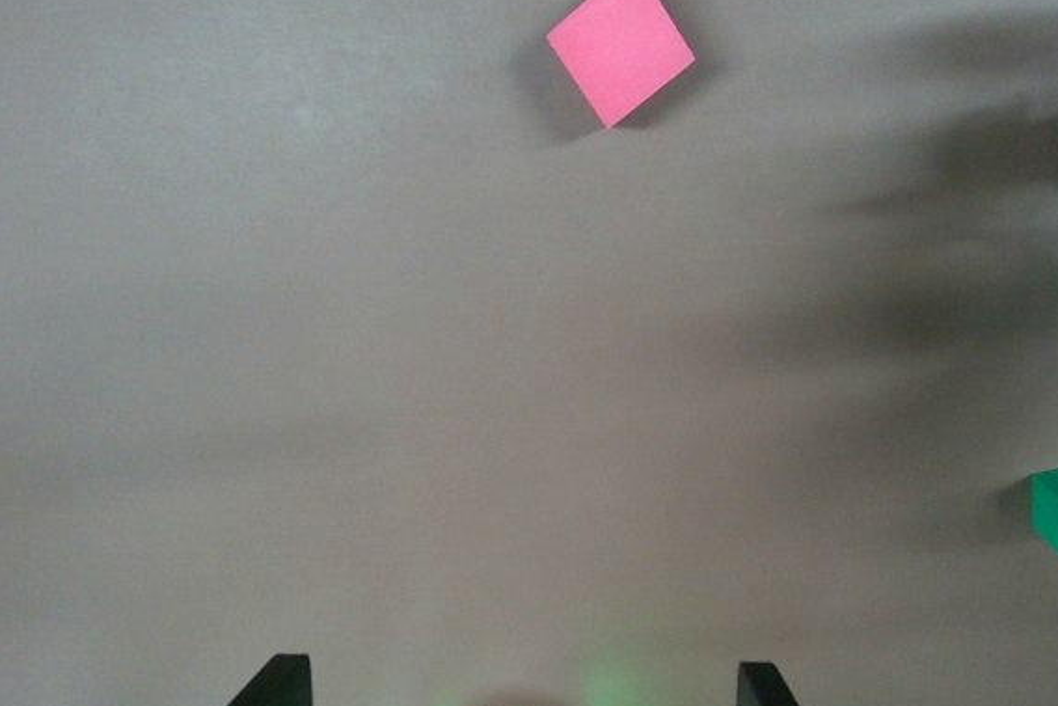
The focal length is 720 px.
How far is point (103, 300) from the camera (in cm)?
52.6
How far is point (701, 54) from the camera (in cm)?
44.1
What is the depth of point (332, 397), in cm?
54.9
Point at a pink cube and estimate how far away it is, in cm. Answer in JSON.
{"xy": [621, 43], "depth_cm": 38.9}
